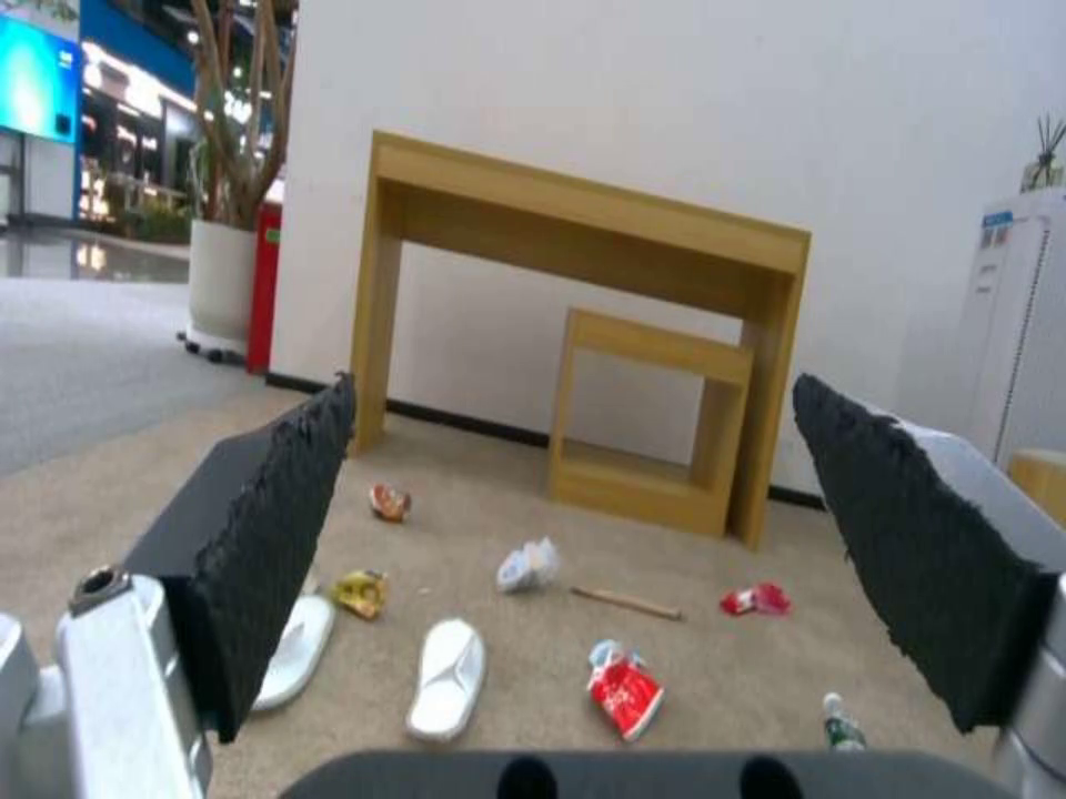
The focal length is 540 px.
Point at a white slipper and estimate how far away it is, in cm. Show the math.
Pixel: (453, 650)
Opposite edges: (420, 674), (479, 687)
Span in the image = √((479 − 420)² + (687 − 674)²) = 60 px
Real span ≈ 9.2 cm
Distance = focal length × real span / span in the image = 540 × 9.2 / 60 = 82.8 cm
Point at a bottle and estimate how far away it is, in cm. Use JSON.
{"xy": [838, 725], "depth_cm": 86.0}
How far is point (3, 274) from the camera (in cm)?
325.7
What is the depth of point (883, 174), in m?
2.16
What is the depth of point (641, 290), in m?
1.94
